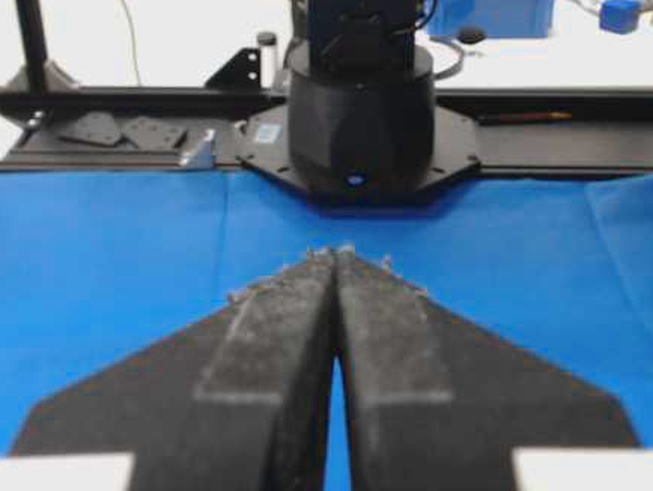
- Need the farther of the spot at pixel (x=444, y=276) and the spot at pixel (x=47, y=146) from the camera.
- the spot at pixel (x=47, y=146)
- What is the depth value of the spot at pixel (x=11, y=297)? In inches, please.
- about 25.8 inches
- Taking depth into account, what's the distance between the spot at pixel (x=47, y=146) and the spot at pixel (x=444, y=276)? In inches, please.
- about 14.8 inches
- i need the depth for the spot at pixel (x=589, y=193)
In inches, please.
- about 31.1 inches
